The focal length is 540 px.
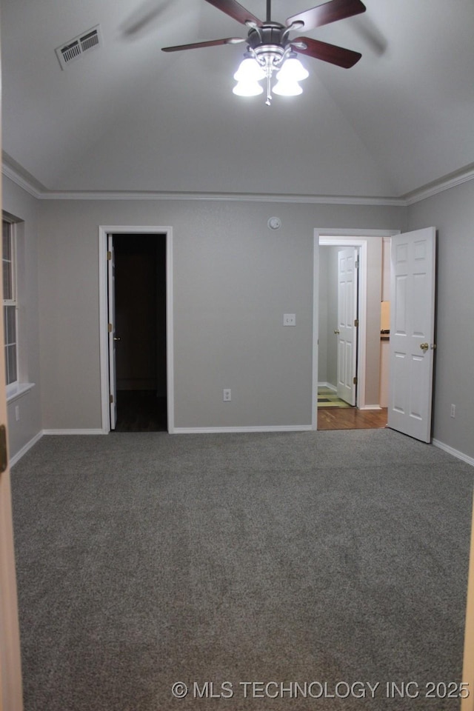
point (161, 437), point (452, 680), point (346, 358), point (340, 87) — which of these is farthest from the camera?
point (346, 358)

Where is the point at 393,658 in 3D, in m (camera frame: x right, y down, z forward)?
(0.60, 1.16, 2.05)

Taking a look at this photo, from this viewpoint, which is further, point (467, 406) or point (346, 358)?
point (346, 358)

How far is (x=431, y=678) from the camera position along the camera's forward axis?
76.9 inches

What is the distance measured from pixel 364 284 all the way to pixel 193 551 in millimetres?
4607

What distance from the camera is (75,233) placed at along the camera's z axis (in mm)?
5320

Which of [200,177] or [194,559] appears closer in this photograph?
[194,559]

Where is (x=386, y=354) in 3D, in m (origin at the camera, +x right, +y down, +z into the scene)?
(1.89, -0.01, 6.75)

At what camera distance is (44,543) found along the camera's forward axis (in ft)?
9.95

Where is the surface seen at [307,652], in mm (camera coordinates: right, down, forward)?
(275, 1154, 2084)

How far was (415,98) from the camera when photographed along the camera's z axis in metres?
3.89

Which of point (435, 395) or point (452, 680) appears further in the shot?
point (435, 395)

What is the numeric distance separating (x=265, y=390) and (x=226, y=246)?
1531 millimetres

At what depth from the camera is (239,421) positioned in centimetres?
561

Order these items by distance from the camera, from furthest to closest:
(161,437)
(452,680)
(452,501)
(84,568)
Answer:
(161,437) → (452,501) → (84,568) → (452,680)

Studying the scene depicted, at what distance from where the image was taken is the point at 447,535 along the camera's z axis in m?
3.10

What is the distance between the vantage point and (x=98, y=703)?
1822 mm

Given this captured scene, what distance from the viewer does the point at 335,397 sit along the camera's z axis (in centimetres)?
751

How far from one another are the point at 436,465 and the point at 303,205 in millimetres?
2842

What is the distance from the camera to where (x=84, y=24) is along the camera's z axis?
3053 mm

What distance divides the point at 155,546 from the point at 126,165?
349cm

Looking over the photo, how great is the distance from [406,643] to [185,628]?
897 mm

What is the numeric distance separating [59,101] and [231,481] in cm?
297
